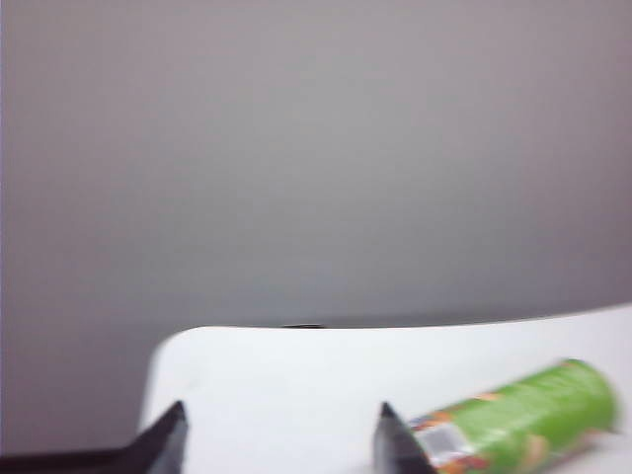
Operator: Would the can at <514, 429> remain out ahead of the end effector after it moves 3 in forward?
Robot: yes
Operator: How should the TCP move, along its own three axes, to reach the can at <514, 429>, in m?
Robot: It's 0.149 m to the right, 0.207 m down and 0.161 m forward.
